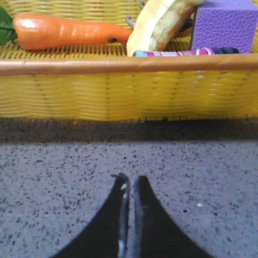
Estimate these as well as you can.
Question: Estimate the camera's range to the spot at x=206, y=139. Answer in inches.
Answer: 8.4 in

Question: What's the distance from my viewpoint to the carrot near x=69, y=30 (inches)?
Answer: 11.9 in

Question: Quick one: the banana near x=163, y=22 or the spot at x=115, y=187, which is farther out from the camera?
Answer: the banana near x=163, y=22

Question: In this photo, does the yellow basket near x=128, y=88 lie less than 9.6 in from the point the shot was taken from? Write 1 for yes and 0 for no.
Answer: 1

Question: Between the purple block near x=224, y=24 and the banana near x=163, y=22, what's the distance (inches)?
Answer: 2.5 in

Question: I'm wondering how far the spot at x=178, y=143 is from the carrot near x=69, y=30. Answer in inches.
Answer: 7.5 in

